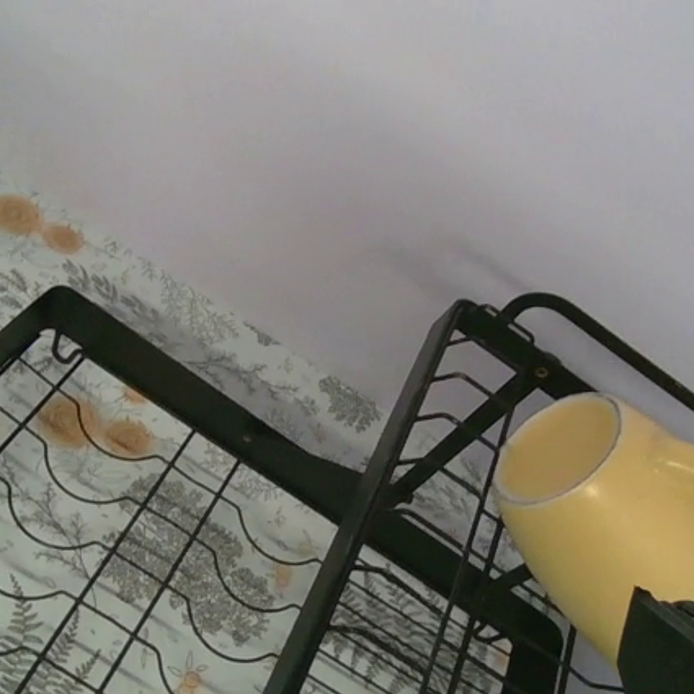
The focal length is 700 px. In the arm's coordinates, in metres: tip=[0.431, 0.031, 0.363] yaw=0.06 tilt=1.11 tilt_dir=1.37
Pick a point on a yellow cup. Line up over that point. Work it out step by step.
Yellow cup: at (629, 523)
Where the gripper would land: below the picture
Offset right in the picture ~ 0.150 m
Offset up in the picture ~ 0.075 m
Picture right, in the arm's axes = (cos(yaw), sin(yaw)) = (cos(0.06), sin(0.06)) = (0.998, 0.060)
Picture up, in the arm's axes = (-sin(yaw), cos(yaw)) = (-0.060, 0.998)
Move = offset right * picture right + offset up * picture up = 0.150 * (0.998, 0.060) + 0.075 * (-0.060, 0.998) = (0.145, 0.084) m
Target = tip + move = (0.431, 0.031) + (0.145, 0.084) = (0.576, 0.115) m
Distance to move = sqrt(0.145**2 + 0.084**2) = 0.168 m
Already lined up (within 0.02 m)? 0.168 >= 0.02, so no
